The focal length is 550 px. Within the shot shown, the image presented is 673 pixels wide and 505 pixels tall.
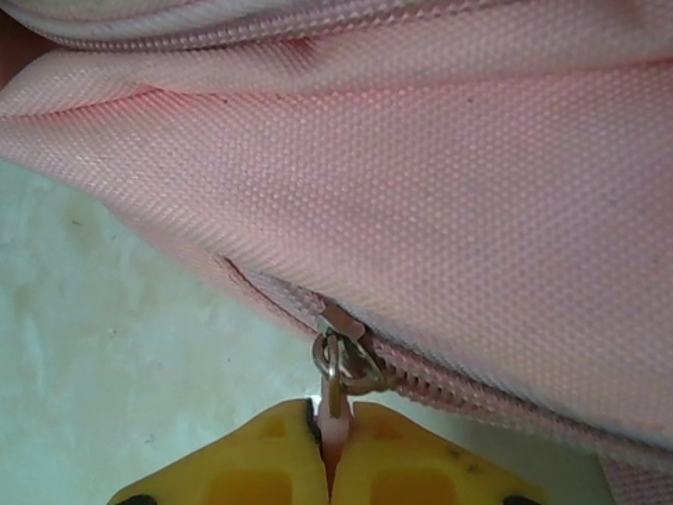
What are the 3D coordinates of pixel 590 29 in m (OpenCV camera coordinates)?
(0.024, -0.021, 0.051)

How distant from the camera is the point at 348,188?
0.063 metres

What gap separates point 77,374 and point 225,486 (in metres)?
0.130

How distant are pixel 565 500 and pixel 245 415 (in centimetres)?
7.9

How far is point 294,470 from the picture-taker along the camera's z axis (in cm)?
7.1

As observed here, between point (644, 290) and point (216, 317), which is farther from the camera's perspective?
point (216, 317)

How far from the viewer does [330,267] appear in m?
0.065

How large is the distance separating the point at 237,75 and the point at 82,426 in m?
0.149

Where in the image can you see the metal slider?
(348, 362)

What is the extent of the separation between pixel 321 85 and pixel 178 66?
0.020 m

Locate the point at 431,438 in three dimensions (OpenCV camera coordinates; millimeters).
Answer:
(14, 27, 79)

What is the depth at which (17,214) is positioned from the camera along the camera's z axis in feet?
0.695

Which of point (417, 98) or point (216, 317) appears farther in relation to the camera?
point (216, 317)

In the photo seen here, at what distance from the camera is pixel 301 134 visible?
0.065m

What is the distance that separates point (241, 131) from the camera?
0.068 m

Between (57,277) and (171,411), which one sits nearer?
(171,411)

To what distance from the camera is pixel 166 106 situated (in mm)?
73

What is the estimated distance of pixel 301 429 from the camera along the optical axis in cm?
8.2
